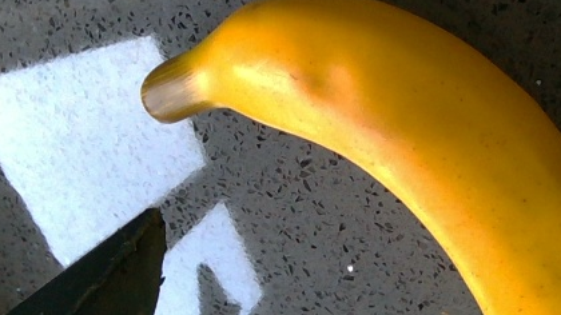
By how much should the gripper move forward to bring its tips level with the banana, in inches? Number only.
1.1
Please give the horizontal and the vertical move that line up the jaws with the banana. Measure in inches.
left 0.3, up 0.7
